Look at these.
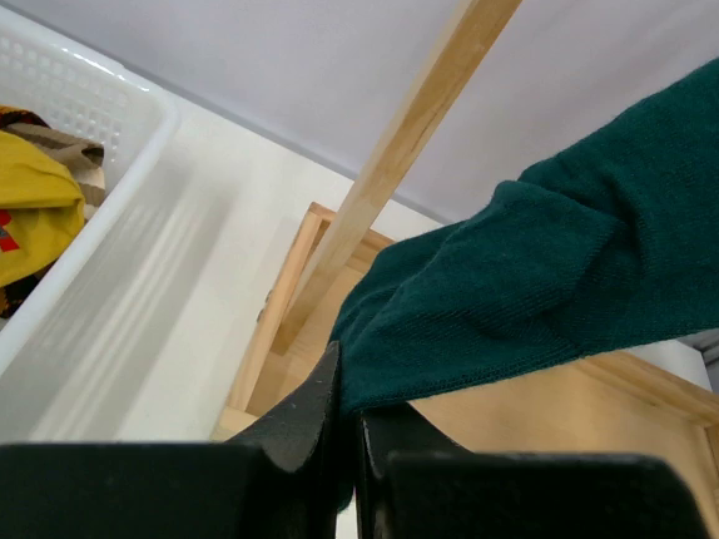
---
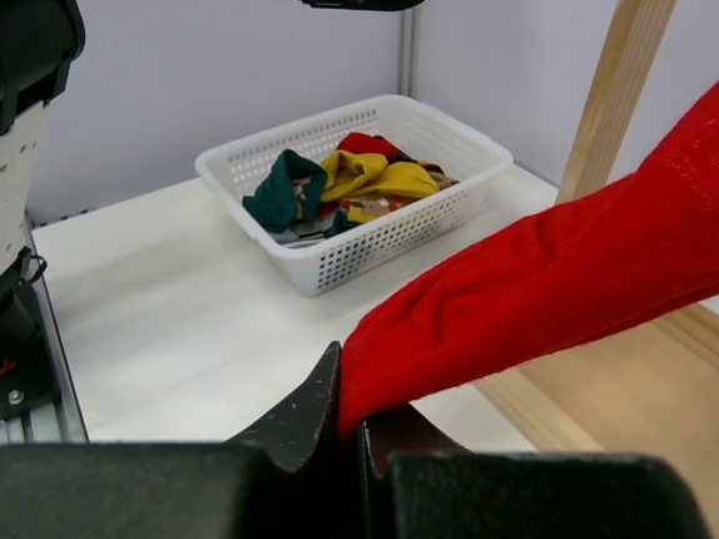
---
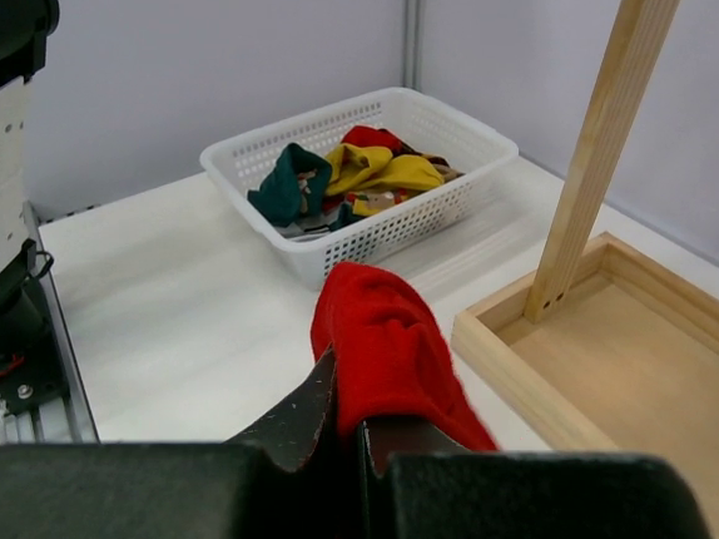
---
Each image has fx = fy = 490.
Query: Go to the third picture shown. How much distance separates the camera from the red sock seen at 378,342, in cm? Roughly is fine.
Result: About 11 cm.
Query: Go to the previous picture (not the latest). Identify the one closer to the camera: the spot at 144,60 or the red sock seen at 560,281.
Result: That would be the red sock seen at 560,281.
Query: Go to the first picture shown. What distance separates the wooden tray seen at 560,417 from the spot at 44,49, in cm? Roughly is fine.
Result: 58 cm or so.
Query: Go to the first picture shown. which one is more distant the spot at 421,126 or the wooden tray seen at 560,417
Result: The wooden tray seen at 560,417 is the more distant one.
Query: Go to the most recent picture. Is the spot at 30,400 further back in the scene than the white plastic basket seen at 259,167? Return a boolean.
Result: False
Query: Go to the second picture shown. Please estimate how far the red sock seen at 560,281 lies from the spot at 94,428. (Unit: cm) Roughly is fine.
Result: It comes to 50 cm.
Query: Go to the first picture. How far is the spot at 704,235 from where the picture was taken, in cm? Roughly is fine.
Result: Looks like 10 cm.
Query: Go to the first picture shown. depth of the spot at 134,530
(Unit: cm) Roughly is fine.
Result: That's 3 cm.
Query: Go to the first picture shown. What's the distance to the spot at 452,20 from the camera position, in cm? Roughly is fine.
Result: I'd estimate 21 cm.
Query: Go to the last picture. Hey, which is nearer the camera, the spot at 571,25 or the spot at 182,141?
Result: The spot at 571,25 is nearer the lens.
